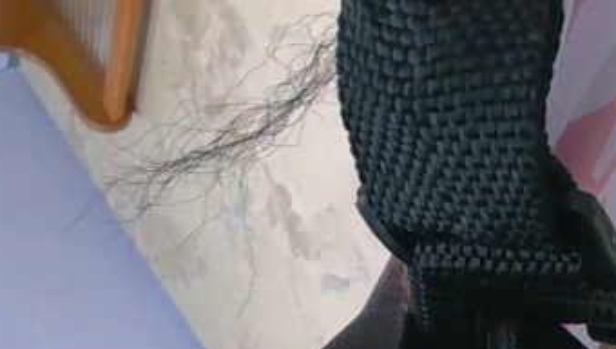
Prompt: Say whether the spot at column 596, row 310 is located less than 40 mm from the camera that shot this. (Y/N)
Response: N.

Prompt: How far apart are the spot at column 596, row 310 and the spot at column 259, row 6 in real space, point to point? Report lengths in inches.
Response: That's roughly 16.6 in.

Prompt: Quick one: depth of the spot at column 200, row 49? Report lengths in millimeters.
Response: It's 579 mm away.

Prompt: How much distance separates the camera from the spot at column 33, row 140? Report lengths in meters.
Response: Depth: 0.918 m.

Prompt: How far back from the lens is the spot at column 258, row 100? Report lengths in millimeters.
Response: The camera is 542 mm from the spot at column 258, row 100.

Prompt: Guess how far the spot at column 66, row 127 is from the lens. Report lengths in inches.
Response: Its depth is about 34.5 in.

